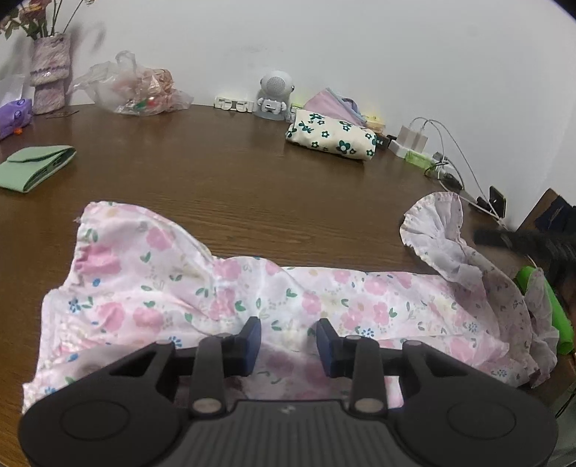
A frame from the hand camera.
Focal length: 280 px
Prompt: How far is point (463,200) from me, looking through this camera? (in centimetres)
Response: 57.8

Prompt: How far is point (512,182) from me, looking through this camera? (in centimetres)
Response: 88.7

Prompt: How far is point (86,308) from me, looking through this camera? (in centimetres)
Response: 11.5

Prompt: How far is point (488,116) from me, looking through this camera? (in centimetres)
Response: 72.3

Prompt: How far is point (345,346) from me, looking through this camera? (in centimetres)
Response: 10.6

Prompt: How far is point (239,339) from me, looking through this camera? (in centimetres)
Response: 10.4

